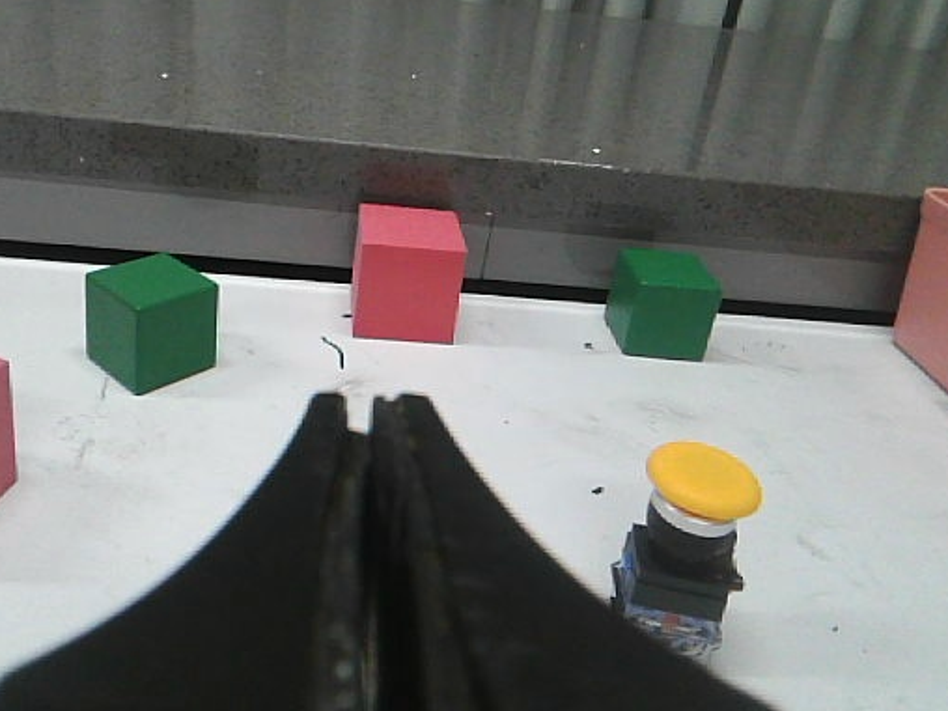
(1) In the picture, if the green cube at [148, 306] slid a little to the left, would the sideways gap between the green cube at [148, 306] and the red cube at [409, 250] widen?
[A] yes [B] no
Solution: A
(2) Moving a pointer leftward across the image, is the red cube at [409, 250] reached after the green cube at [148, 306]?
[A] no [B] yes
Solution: A
